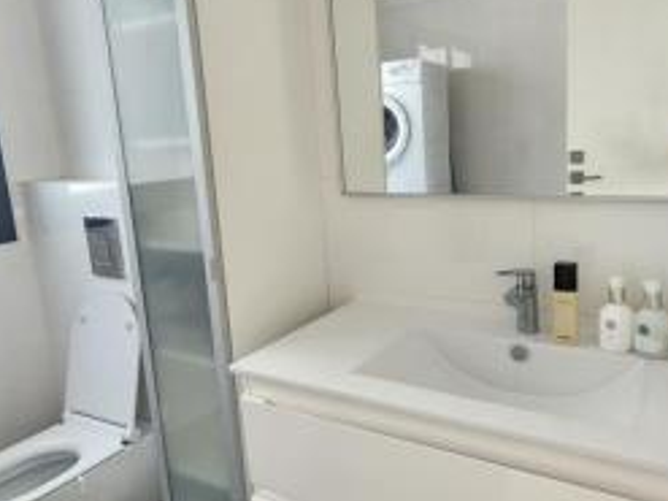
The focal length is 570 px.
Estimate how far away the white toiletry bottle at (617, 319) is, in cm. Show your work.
Edge pixels: (616, 276), (614, 352)
Physical size: about 16.2 cm
Apparent size = sqrt((616 - 614)^2 + (352 - 276)^2) = 76 px
Depth = focal length * physical size / apparent size = 570 * 16.2 / 76 = 121.5 cm
